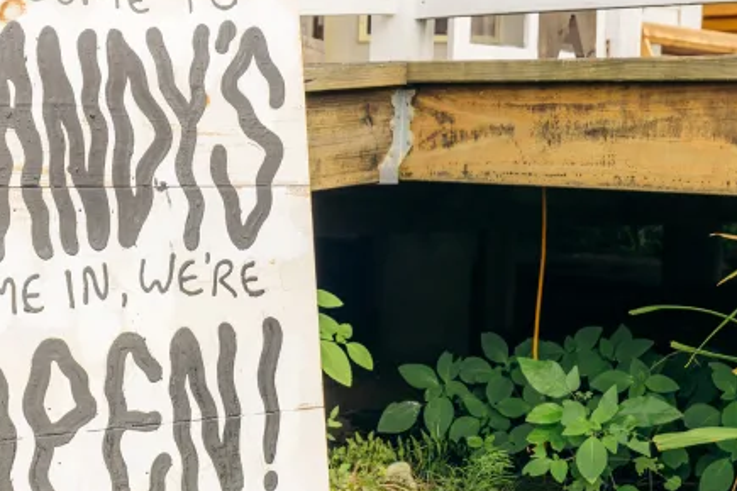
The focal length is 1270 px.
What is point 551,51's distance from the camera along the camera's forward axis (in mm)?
4159

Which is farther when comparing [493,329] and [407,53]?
[493,329]

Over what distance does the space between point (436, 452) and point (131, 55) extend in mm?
1913

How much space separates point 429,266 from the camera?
5371mm

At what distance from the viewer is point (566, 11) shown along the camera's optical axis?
3.47 meters

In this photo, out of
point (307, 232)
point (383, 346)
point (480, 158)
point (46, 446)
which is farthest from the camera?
point (383, 346)

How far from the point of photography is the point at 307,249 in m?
2.65

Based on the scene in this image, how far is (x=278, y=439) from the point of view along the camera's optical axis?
2.56m

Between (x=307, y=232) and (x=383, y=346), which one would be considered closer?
(x=307, y=232)

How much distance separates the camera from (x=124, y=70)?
7.96 feet

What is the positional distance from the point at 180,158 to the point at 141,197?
118mm

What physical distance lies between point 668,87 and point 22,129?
1.64 meters

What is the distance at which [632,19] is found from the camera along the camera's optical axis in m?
5.70

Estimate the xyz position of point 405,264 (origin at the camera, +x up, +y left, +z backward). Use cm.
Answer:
(-8, -15, -528)

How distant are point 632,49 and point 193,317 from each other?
366 centimetres

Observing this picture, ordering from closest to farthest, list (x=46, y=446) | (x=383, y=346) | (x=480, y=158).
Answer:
(x=46, y=446), (x=480, y=158), (x=383, y=346)

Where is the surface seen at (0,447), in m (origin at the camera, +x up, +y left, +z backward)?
(-0.36, 0.65, -2.20)

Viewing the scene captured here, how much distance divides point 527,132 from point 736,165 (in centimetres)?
55

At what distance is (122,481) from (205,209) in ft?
1.84

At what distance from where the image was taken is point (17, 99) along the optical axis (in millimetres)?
2286

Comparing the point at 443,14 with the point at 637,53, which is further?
the point at 637,53

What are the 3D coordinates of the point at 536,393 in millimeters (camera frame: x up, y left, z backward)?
(-428, -481, -3704)

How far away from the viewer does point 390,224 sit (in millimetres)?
5023
